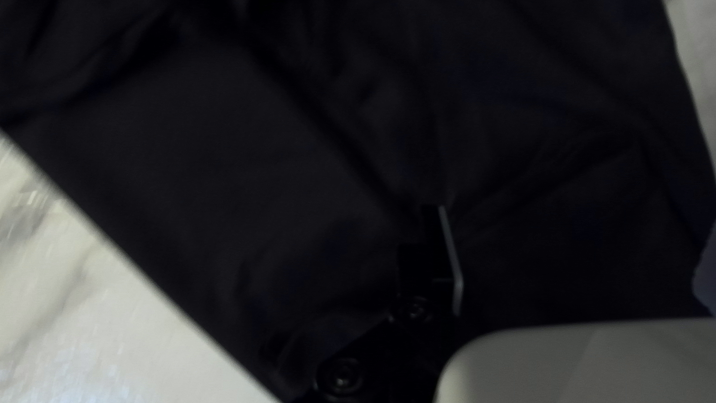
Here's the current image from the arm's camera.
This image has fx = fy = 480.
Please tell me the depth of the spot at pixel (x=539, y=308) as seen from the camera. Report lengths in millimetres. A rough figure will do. 241
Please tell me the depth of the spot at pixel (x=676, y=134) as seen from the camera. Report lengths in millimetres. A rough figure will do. 206
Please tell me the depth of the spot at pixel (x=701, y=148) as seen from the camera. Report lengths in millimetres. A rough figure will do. 209
